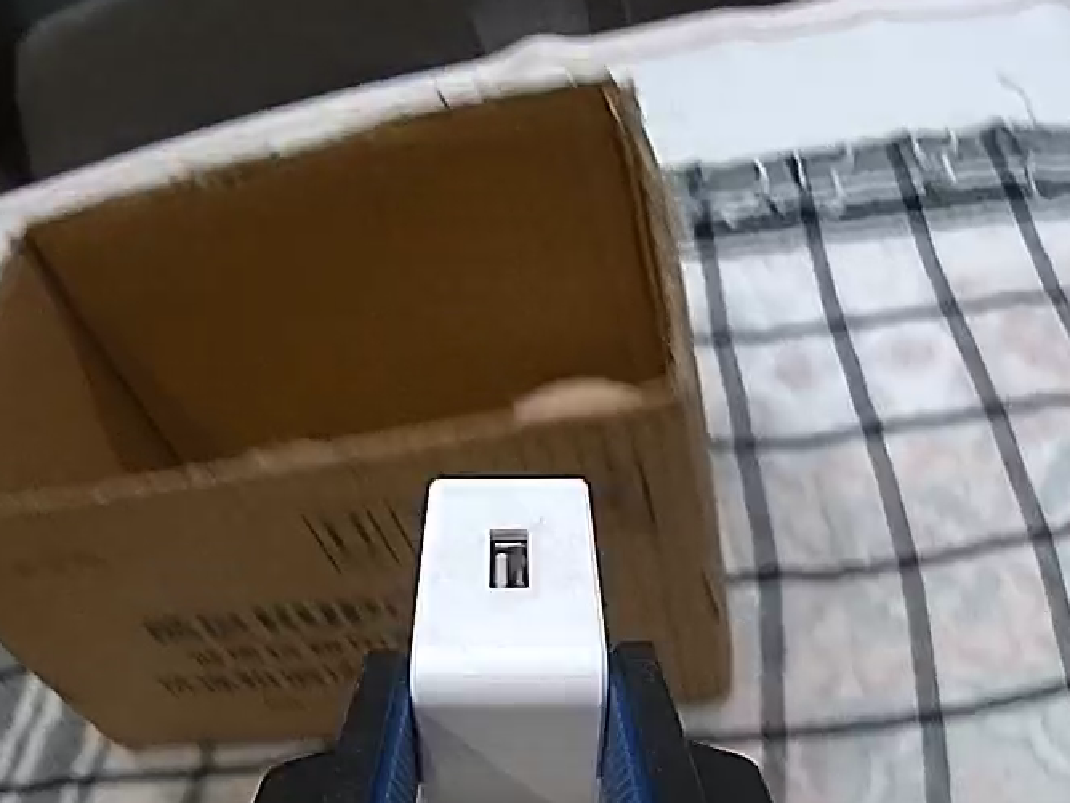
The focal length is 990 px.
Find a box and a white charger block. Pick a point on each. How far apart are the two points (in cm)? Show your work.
Box: pixel (209, 391), depth: about 39.8 cm
White charger block: pixel (510, 593), depth: about 11.3 cm
Gap in the image plane: about 12.7 cm
Depth gap = 39.8 - 11.3 = 28.5 cm
Total distance = sqrt(gap in the image plane^2 + depth gap^2) = sqrt(12.7^2 + 28.5^2) = 31.2 cm
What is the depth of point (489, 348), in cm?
38.1
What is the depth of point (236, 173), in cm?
32.3
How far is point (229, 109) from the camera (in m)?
0.691
